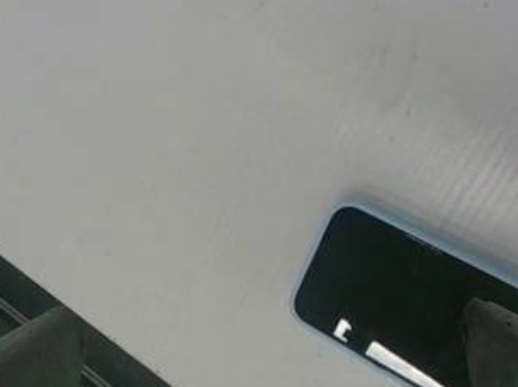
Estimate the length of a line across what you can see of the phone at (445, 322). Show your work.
Real size ~ 7.1 cm
Edge pixels: (415, 384), (477, 260)
Size in the image = sqrt((477 - 415)**2 + (384 - 260)**2) = 139 px
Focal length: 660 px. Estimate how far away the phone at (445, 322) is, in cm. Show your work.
Depth = focal length * real size / size in the image = 660 * 7.1 / 139 = 33.7 cm
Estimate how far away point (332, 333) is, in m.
0.353
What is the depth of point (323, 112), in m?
0.360
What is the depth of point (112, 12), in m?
0.409
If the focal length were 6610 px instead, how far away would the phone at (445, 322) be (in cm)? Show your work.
Depth = focal length * real size / size in the image = 6610 * 7.1 / 139 = 337.6 cm
